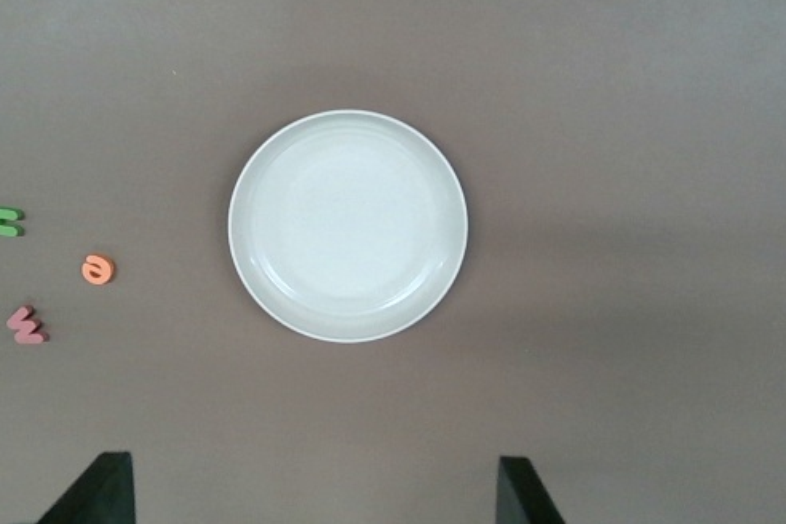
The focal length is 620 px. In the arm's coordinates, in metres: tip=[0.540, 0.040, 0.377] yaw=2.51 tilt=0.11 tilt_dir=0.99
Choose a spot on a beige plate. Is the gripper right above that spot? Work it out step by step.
Beige plate: pixel (345, 224)
Spot straight below the gripper: (342, 215)
Offset right in the image ~ 0.003 m
Offset up in the image ~ -0.008 m
Image right, in the arm's axes = (cos(yaw), sin(yaw)) = (cos(2.51), sin(2.51)) = (-0.807, 0.590)
Image up, in the arm's axes = (-sin(yaw), cos(yaw)) = (-0.590, -0.807)
Move = offset right * image right + offset up * image up = 0.003 * (-0.807, 0.590) + (-0.008) * (-0.590, -0.807) = (0.002, 0.008) m
New position = tip + move = (0.540, 0.040) + (0.002, 0.008) = (0.542, 0.048) m
Distance to move = sqrt(0.002**2 + 0.008**2) = 0.008 m
Lined up (within 0.02 m)? 0.008 < 0.02, so yes
